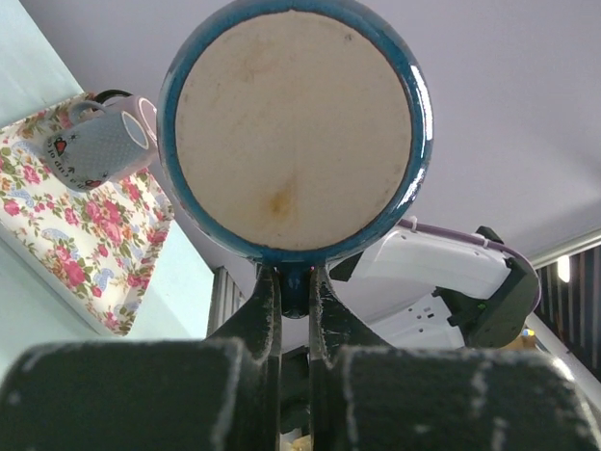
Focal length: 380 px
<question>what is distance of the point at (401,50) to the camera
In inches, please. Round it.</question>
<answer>4in.</answer>
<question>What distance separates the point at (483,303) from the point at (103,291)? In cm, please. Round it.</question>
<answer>42cm.</answer>
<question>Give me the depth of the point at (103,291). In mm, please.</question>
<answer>394mm.</answer>
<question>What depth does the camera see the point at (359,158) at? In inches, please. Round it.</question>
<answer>4in.</answer>
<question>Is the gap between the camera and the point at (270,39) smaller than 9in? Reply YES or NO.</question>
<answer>YES.</answer>
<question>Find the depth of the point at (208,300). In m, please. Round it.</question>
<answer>0.64m.</answer>
